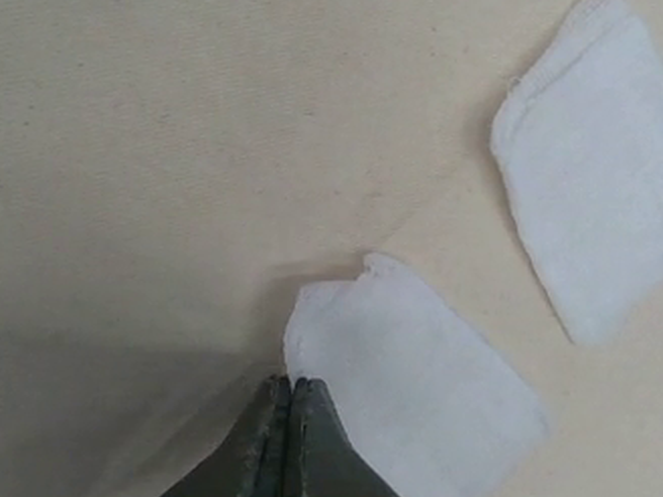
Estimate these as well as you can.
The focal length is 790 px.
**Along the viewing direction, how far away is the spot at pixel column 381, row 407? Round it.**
16 cm

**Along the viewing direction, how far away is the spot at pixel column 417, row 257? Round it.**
16 cm

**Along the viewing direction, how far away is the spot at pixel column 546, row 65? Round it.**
16 cm

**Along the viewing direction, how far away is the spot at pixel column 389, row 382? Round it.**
16 cm

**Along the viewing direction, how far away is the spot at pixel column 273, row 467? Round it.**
10 cm

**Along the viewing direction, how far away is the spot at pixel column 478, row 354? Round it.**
17 cm

